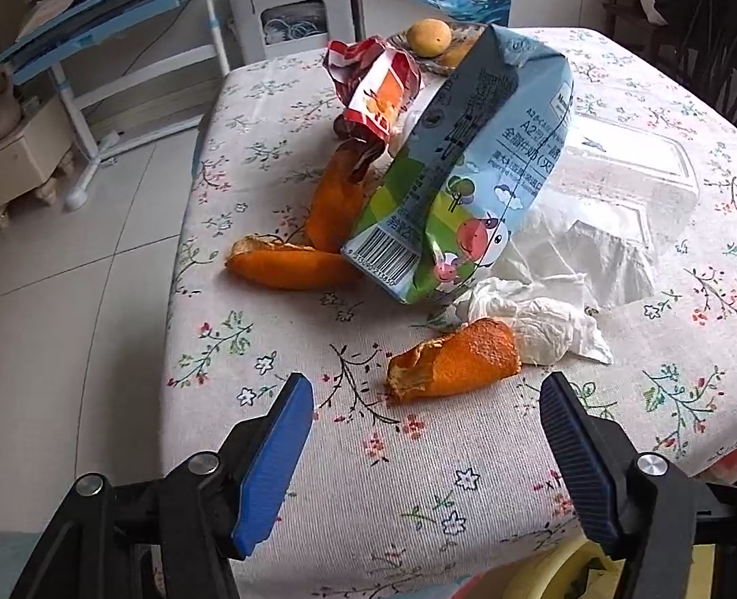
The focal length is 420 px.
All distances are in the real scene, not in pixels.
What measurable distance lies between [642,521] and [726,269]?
0.216 m

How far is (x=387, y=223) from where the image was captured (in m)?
0.180

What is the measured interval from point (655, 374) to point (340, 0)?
1.294 meters

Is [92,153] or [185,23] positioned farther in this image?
[92,153]

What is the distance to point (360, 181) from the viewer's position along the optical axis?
0.766 ft

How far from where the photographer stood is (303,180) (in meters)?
0.280

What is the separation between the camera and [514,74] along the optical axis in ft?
0.470

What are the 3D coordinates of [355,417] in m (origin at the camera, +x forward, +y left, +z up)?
(0.171, 0.006, -0.049)

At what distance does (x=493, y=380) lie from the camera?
0.541 feet

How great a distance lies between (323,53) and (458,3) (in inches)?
35.85

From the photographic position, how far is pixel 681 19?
74.8 cm

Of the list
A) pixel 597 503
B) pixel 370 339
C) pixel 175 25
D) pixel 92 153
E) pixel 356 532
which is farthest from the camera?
pixel 92 153

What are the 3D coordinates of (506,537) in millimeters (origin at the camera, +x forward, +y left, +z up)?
(137, -49, -92)

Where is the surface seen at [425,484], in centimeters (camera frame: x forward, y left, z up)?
(14.9, -2.0, -7.0)

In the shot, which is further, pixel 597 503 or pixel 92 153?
pixel 92 153

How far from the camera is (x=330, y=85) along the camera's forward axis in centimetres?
37.2

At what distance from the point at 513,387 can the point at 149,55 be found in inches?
62.34

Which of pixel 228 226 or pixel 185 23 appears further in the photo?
pixel 185 23

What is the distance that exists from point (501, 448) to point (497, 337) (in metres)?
0.045

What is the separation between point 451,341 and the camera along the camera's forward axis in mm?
165

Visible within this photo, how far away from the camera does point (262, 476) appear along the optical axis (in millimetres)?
83

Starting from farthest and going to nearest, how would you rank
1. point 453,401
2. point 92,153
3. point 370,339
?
point 92,153 → point 370,339 → point 453,401

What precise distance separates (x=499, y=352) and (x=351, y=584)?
11.4 centimetres
